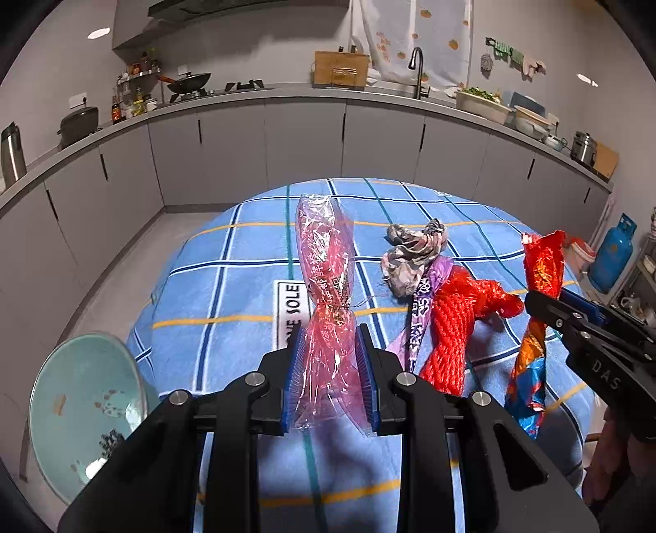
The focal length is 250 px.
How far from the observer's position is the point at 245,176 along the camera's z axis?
139.4 centimetres

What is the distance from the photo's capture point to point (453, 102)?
4.692 feet

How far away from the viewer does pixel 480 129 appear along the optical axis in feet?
3.575

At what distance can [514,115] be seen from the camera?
1123mm

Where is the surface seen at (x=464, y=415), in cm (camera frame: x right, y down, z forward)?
(4.2, 4.5, 6.1)

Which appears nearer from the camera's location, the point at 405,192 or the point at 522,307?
the point at 522,307

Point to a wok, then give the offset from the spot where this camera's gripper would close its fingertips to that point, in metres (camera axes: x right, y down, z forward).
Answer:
(189,81), offset (-0.895, -1.246, 0.970)

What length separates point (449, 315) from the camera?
0.216 meters

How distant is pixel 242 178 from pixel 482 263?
1.420 metres

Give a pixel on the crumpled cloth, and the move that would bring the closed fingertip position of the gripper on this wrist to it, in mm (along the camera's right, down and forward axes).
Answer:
[410,254], offset (103, -53, 175)

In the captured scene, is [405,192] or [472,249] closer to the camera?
[472,249]

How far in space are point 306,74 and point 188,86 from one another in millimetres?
821

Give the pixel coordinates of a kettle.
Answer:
[12,156]

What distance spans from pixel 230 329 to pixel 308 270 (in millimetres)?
118

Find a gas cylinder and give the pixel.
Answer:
(613, 254)

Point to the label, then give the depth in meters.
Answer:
(292, 312), 0.237 meters

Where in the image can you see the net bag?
(455, 320)

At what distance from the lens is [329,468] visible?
12.8 cm

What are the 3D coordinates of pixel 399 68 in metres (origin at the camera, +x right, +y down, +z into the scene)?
(0.512, -1.437, 1.332)

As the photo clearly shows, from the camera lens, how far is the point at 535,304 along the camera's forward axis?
0.429ft

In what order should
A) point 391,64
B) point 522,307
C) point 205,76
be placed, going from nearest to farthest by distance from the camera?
point 522,307 < point 205,76 < point 391,64

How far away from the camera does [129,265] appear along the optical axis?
114.3 cm

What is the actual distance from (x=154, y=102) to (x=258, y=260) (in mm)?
1797
